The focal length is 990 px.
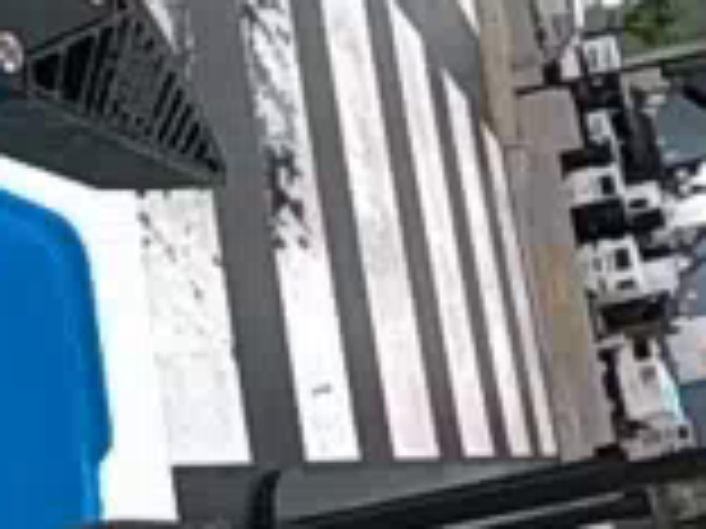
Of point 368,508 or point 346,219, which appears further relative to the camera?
point 346,219

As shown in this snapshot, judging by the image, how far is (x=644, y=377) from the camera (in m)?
7.60

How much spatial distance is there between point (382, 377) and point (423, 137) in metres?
1.70

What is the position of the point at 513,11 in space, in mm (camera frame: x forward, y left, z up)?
(7368, -1208, 1875)

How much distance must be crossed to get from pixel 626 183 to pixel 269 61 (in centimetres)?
483.7

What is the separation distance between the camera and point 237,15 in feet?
10.12

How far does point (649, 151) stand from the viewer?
7.38 meters

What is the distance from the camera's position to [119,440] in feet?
2.14

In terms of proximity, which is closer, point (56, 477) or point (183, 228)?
point (56, 477)

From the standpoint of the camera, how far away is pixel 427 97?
5.21 m

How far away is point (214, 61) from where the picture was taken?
284.7 cm

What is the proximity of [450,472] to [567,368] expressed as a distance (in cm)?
355.2

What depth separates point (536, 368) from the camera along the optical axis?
6577mm

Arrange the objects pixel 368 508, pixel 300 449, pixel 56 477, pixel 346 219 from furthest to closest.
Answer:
pixel 346 219
pixel 300 449
pixel 368 508
pixel 56 477

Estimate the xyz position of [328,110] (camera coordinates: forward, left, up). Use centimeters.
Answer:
(364.8, 7.0, 54.3)

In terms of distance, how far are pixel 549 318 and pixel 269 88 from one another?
15.480ft

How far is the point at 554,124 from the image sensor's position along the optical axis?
7.29 metres

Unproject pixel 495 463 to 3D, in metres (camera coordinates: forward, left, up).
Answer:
(4.826, -0.712, -0.996)

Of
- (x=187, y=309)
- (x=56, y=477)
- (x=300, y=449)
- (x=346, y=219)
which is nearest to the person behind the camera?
(x=56, y=477)

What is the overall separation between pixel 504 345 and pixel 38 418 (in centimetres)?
533.5

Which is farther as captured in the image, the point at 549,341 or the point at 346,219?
the point at 549,341

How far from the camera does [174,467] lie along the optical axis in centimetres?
216.1

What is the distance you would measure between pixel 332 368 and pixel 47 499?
2.61 metres
